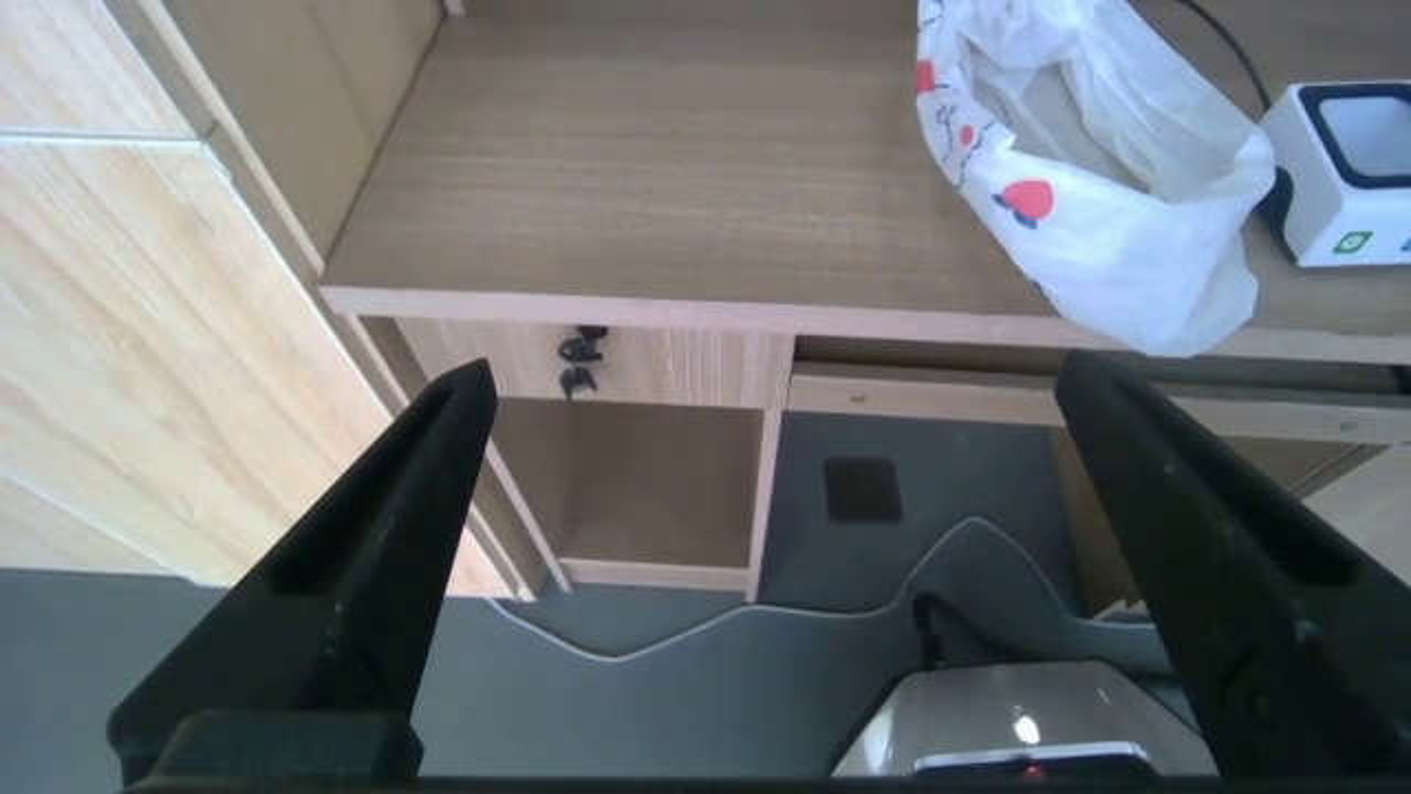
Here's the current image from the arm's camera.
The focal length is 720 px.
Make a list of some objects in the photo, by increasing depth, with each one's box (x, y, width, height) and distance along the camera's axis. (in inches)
1. light wood cabinet: [0, 0, 545, 598]; 15.6 in
2. white electronic device: [1261, 82, 150, 185]; 17.5 in
3. white plastic bag: [917, 0, 357, 355]; 21.0 in
4. black cable: [911, 591, 143, 79]; 41.8 in

